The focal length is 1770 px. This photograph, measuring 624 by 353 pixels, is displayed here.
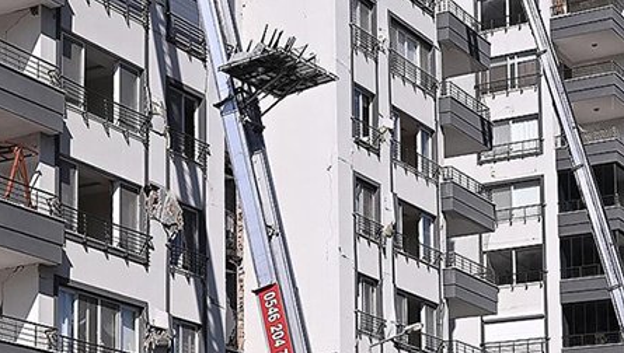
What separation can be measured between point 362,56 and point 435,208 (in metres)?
7.41

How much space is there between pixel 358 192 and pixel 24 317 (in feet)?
57.5

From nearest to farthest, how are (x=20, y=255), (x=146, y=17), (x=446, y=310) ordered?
1. (x=20, y=255)
2. (x=146, y=17)
3. (x=446, y=310)

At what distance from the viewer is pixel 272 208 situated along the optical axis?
46318 mm

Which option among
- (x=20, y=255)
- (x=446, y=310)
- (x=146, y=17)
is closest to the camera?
(x=20, y=255)

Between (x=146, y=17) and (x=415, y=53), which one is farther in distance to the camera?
(x=415, y=53)

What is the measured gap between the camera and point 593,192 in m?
76.4

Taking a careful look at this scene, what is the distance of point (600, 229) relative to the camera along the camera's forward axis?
7586cm

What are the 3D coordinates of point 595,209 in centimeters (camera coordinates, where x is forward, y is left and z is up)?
(7609, -1207, -140)

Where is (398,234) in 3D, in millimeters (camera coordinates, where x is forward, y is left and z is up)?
(63674, -3115, -2087)

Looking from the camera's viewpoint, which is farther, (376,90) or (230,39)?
(376,90)

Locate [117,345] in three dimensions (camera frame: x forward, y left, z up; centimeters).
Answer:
(5031, 556, -482)

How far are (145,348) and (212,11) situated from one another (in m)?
10.0

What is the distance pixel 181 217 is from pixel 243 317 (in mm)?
6394

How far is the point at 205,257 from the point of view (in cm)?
5533

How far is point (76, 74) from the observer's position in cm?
5058

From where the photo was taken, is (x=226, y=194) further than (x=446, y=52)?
No

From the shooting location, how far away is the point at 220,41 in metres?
48.4

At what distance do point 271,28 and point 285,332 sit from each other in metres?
18.5

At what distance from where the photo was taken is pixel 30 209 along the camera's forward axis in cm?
4580

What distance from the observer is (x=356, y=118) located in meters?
61.9

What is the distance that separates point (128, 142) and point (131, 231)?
2.71 m

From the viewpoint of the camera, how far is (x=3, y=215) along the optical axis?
44778mm
